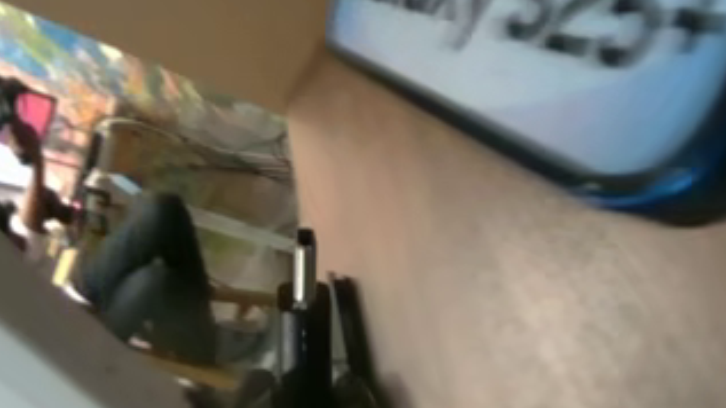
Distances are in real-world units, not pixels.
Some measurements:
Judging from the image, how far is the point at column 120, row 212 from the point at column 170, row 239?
Approximately 1.7 feet
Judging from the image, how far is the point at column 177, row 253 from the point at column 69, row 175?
Approximately 3.0 feet
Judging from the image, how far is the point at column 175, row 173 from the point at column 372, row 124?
Approximately 6.8 feet
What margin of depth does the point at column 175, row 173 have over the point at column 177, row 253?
Approximately 2.4 feet
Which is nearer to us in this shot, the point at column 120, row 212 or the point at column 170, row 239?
The point at column 170, row 239
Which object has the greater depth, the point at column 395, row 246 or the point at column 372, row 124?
The point at column 372, row 124
